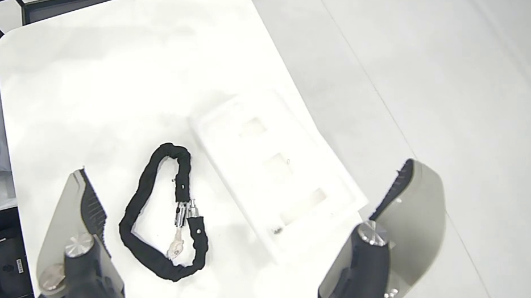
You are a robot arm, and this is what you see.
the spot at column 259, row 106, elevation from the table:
3 centimeters.
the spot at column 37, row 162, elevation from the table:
0 centimeters.
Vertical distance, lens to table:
52 centimeters.
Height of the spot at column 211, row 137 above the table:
4 centimeters.
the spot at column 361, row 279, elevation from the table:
44 centimeters.
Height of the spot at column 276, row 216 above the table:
3 centimeters.
